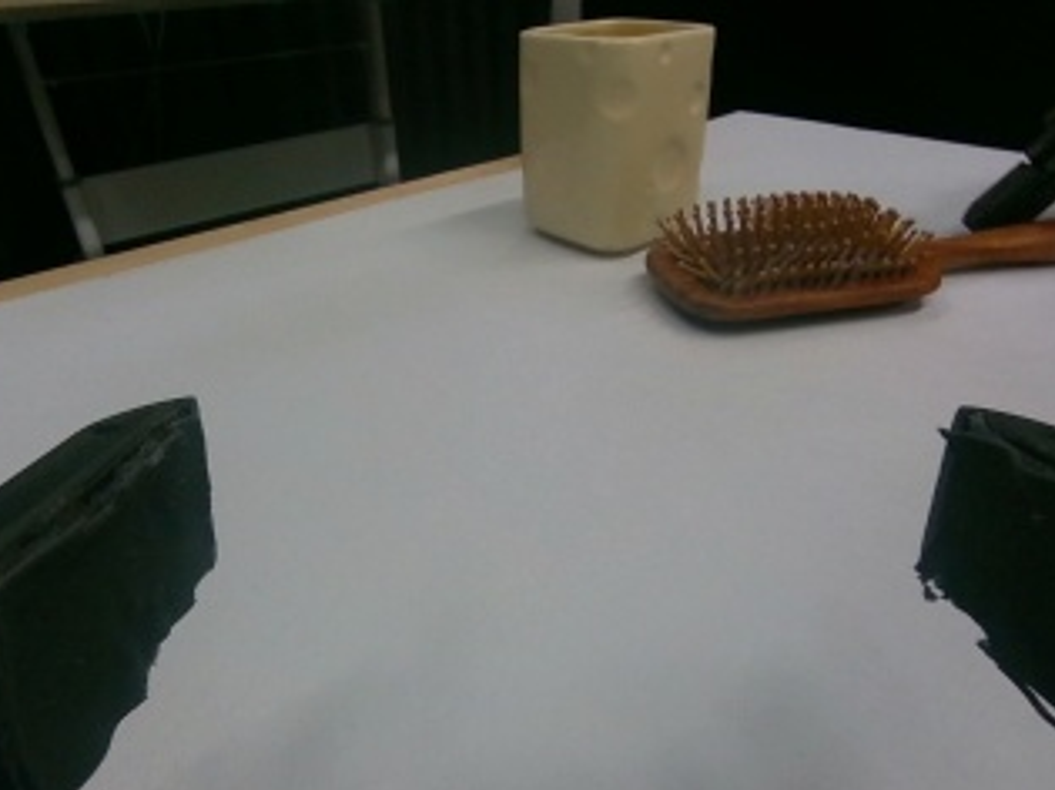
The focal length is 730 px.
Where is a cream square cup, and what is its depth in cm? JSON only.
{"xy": [614, 75], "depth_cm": 35.2}
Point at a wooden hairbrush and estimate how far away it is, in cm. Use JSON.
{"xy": [782, 256], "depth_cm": 32.3}
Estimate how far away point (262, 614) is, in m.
0.197
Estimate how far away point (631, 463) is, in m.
0.248
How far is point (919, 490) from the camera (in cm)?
23.0
